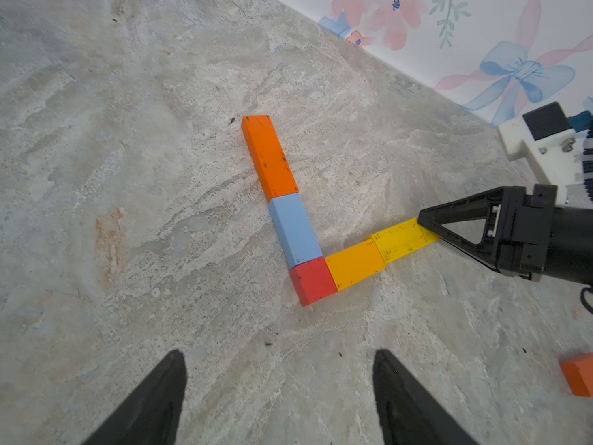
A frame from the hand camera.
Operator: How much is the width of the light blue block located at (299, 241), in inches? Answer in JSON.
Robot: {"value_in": 1.2}
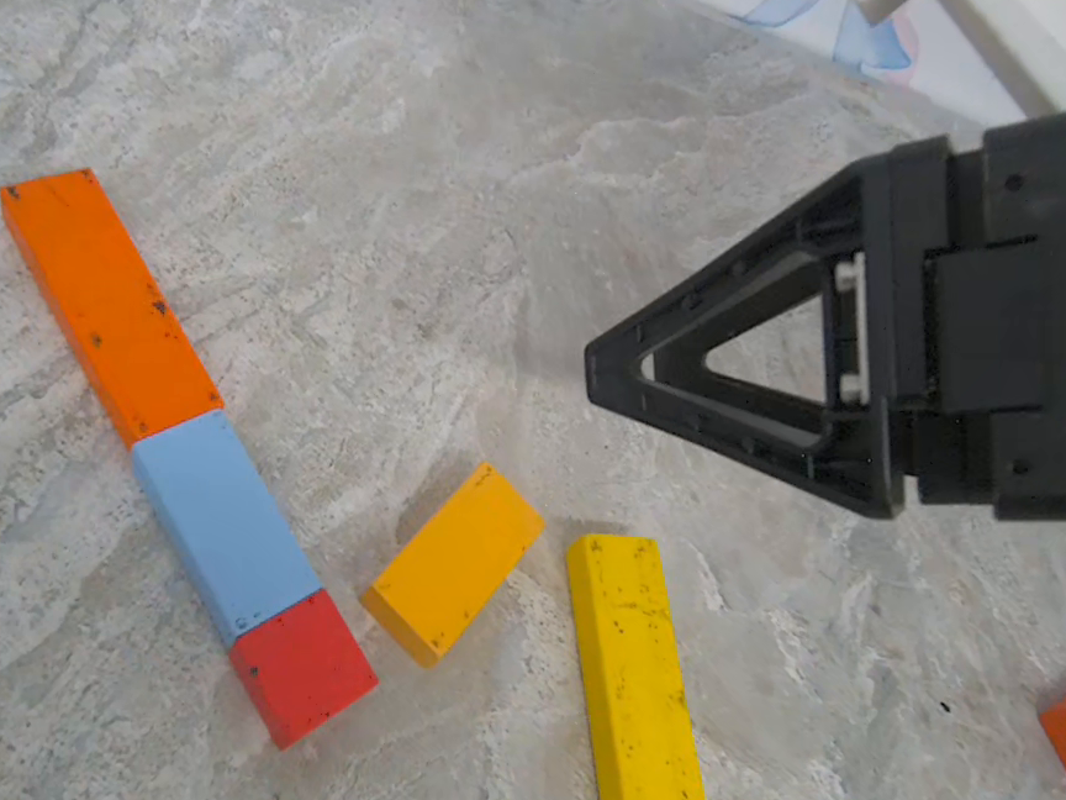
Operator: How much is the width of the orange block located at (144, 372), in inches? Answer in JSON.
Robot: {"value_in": 1.2}
